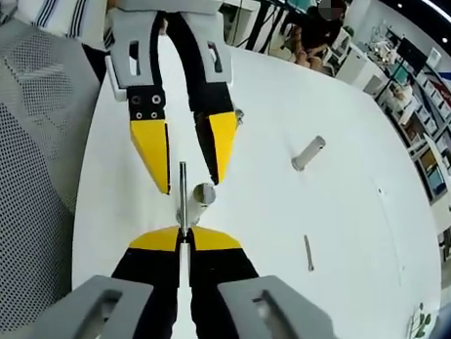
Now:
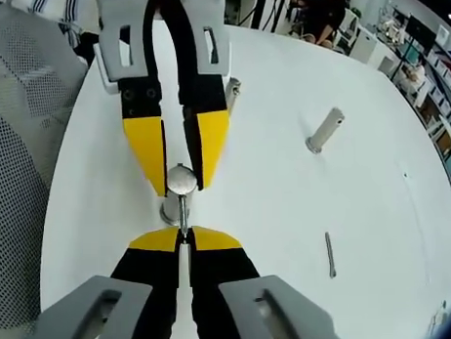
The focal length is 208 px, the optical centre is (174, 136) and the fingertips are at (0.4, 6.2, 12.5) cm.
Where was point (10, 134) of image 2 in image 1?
[24, 138]
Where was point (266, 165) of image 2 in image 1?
[258, 180]
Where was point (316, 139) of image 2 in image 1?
[301, 159]
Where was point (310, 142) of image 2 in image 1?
[295, 161]
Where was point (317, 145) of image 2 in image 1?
[301, 164]
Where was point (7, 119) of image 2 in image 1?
[21, 123]
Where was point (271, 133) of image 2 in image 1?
[263, 152]
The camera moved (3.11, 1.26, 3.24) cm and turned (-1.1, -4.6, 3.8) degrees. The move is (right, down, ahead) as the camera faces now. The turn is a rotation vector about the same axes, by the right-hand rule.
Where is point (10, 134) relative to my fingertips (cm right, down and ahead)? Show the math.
In image 1: (24, 138)
Lens distortion: too large to triangulate
Depth: about 16.6 cm
Right of the camera: about -17.1 cm
Down from the camera: about -0.2 cm
Offset = (right, down, depth) - fingertips = (-17.1, -0.2, 16.6) - (0.4, 6.2, 12.5) = (-17.5, -6.4, 4.1) cm
Between the fingers? no
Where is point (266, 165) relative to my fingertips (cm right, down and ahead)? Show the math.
In image 1: (258, 180)
Lens distortion: too large to triangulate
Depth: about 21.0 cm
Right of the camera: about 10.0 cm
Down from the camera: about 3.2 cm
Offset = (right, down, depth) - fingertips = (10.0, 3.2, 21.0) - (0.4, 6.2, 12.5) = (9.6, -3.0, 8.5) cm
Between the fingers? no
